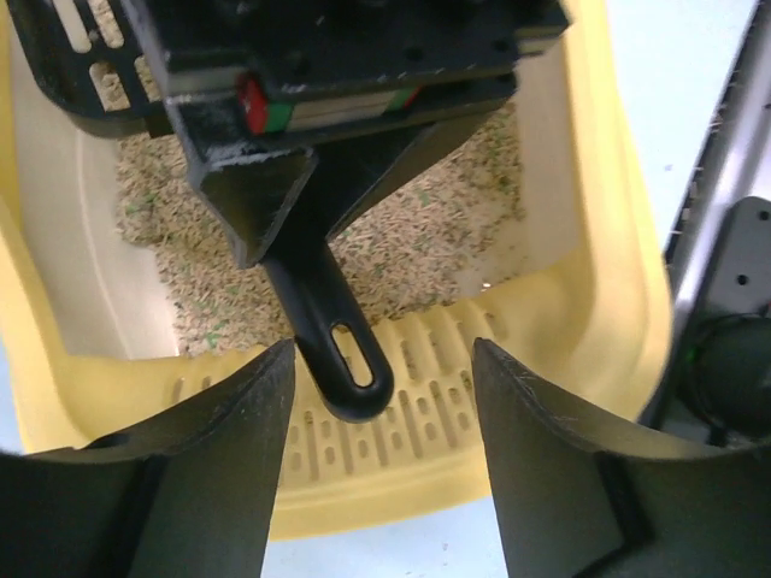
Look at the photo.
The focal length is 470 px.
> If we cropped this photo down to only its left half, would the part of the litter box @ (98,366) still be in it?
Yes.
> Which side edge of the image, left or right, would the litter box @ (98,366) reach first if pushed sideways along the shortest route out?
Left.
